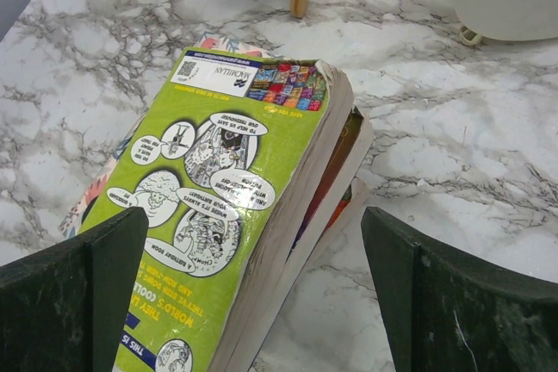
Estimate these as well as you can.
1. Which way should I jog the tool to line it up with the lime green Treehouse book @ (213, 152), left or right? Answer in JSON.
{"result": "left"}
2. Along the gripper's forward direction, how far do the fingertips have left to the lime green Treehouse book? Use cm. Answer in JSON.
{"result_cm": 6.9}
